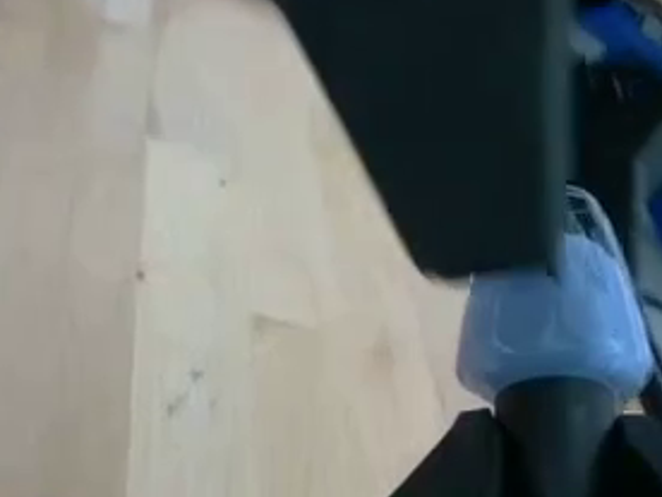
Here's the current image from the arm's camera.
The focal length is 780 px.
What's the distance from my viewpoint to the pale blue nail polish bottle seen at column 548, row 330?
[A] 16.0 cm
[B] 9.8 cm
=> B
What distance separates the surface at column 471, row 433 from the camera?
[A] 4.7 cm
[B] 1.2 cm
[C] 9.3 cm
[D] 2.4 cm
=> C
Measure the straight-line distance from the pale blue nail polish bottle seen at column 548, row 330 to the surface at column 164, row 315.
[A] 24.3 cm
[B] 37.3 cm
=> A
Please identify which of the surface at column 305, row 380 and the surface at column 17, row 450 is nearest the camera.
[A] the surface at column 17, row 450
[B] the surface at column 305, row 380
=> A
